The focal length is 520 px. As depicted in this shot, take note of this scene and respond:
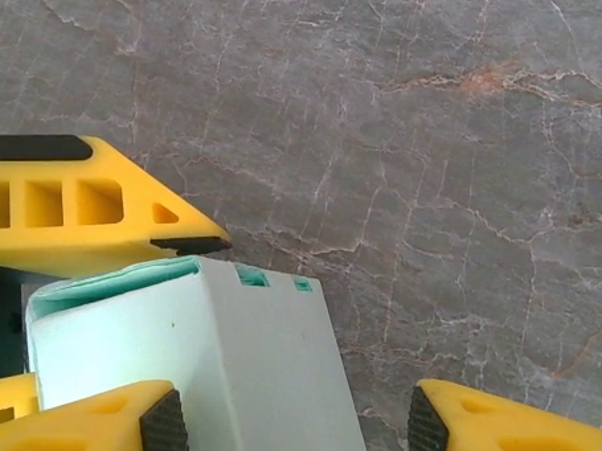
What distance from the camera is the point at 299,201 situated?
20.1 cm

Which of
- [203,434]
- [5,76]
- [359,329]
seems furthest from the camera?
[5,76]

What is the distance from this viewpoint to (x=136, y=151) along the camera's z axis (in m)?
0.228

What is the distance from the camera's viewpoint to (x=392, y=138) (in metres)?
0.193

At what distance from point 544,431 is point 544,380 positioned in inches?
4.26

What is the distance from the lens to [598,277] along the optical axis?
166 millimetres

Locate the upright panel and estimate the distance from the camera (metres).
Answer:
[233,385], 0.096 metres

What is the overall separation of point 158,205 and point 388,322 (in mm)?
99

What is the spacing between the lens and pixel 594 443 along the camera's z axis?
0.068 meters

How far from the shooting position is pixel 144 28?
0.772 ft

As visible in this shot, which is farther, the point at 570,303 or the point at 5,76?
the point at 5,76

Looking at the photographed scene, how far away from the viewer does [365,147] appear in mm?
195

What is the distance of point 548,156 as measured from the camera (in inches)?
6.89

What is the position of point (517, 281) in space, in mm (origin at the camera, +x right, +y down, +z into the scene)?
(72, 18, 174)

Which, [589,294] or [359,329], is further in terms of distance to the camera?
[359,329]

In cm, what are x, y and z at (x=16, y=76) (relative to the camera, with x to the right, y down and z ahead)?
(-14.5, -7.6, 25.7)

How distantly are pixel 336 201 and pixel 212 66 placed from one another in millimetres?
83

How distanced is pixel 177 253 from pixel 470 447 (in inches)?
3.42
